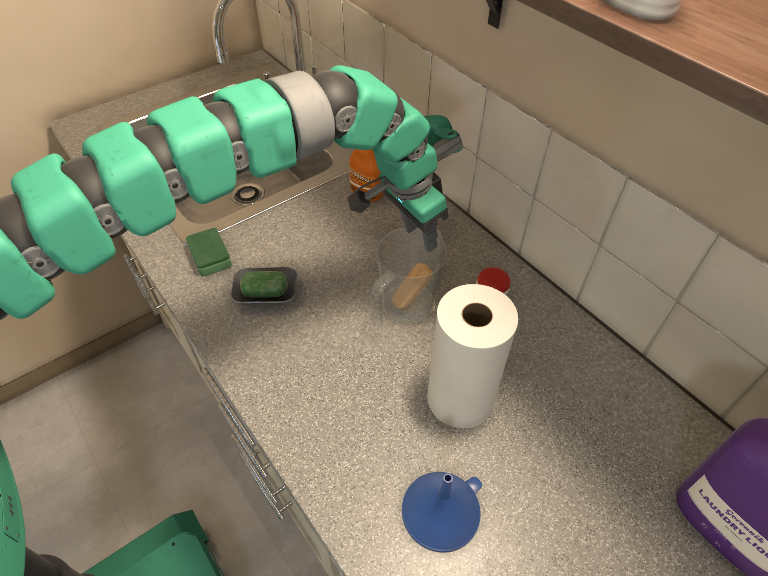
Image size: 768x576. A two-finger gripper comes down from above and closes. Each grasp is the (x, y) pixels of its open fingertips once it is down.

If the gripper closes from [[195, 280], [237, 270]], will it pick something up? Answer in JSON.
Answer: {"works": false, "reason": "slips"}

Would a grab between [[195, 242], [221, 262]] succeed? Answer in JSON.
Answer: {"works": false, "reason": "finger_hits_object"}

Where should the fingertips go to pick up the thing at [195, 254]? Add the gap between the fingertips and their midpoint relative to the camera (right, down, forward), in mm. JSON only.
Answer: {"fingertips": [[189, 262], [230, 248]], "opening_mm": 85, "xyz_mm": [-352, -66, 1173]}

